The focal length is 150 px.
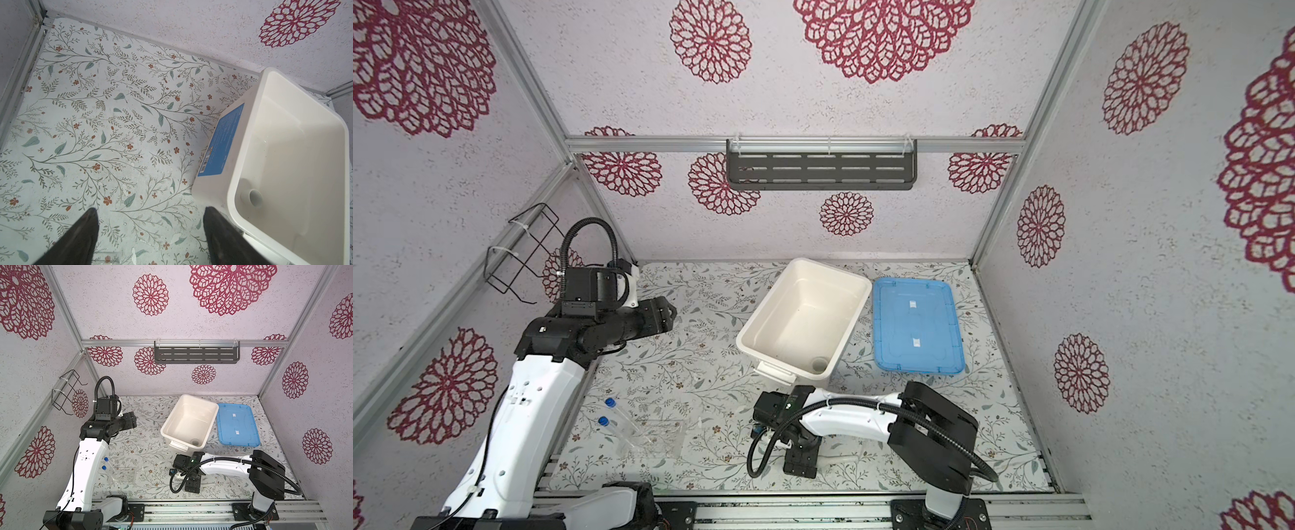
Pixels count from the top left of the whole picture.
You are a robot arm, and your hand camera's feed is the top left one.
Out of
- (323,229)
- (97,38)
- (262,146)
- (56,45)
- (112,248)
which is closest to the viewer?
(112,248)

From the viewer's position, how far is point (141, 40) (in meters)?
0.469

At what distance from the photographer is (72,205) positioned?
286 millimetres

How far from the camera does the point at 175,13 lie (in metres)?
0.443

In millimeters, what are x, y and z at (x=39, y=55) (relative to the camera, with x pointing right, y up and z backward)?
(-362, 190, -339)

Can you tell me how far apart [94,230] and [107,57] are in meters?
0.446

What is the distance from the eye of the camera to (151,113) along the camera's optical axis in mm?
414

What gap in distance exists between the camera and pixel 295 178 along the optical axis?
41.9 cm

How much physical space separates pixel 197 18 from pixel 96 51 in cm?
31.8

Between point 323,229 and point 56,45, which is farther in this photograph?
point 56,45

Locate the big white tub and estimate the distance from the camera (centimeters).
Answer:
(246, 137), 28.4 centimeters

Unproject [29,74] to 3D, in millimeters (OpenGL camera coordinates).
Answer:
(-376, 140, -326)

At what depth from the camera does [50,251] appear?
56 mm

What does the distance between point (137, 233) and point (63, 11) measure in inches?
24.40

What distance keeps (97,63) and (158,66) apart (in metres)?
0.184

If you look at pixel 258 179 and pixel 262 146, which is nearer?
pixel 258 179

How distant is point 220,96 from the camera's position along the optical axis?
0.530 metres

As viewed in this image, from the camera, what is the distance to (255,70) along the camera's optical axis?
2.146 feet
